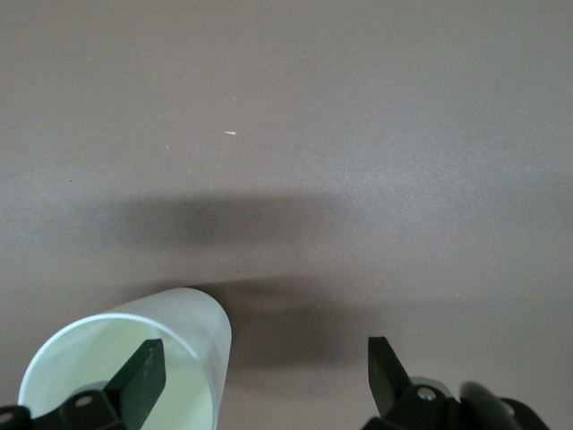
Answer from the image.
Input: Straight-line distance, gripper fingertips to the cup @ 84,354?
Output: 8.5 centimetres
